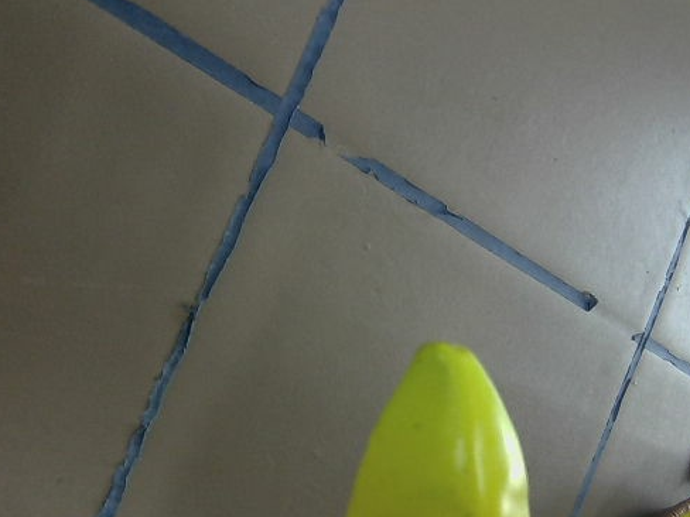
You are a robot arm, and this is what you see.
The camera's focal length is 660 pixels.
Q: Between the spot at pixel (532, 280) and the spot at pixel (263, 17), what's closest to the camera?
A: The spot at pixel (263, 17).
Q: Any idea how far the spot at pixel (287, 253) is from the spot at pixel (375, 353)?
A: Roughly 9.1 cm.
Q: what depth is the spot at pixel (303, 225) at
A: Roughly 35.6 cm.
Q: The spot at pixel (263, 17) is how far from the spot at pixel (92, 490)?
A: Roughly 24.3 cm.
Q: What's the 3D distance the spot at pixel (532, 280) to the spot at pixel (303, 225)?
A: Roughly 19.6 cm.
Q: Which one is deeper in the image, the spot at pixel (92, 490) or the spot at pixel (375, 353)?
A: The spot at pixel (375, 353).
